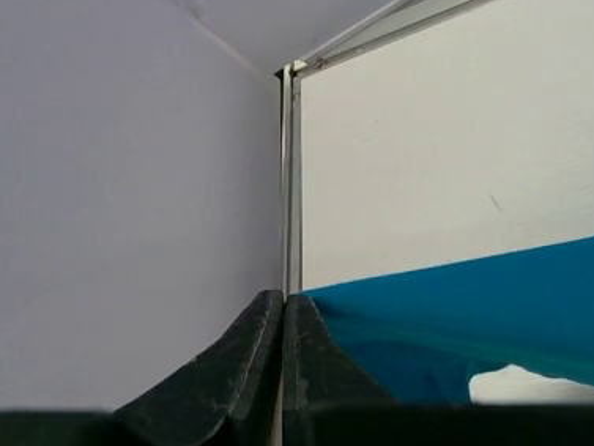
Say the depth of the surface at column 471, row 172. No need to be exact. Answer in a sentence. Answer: The camera sees the surface at column 471, row 172 at a depth of 512 millimeters.
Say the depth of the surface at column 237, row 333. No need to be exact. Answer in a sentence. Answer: The camera sees the surface at column 237, row 333 at a depth of 111 millimeters.
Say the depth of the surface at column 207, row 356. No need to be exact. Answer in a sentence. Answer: The camera sees the surface at column 207, row 356 at a depth of 99 millimeters.
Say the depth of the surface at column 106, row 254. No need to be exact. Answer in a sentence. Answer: The camera sees the surface at column 106, row 254 at a depth of 478 millimeters.
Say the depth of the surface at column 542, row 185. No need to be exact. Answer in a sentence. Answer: The camera sees the surface at column 542, row 185 at a depth of 471 millimeters.
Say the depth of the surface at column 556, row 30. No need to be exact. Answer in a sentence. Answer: The camera sees the surface at column 556, row 30 at a depth of 502 millimeters.
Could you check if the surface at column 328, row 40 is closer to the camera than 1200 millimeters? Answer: yep
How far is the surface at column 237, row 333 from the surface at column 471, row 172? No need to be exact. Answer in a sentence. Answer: Between the surface at column 237, row 333 and the surface at column 471, row 172, the distance is 435 millimeters.
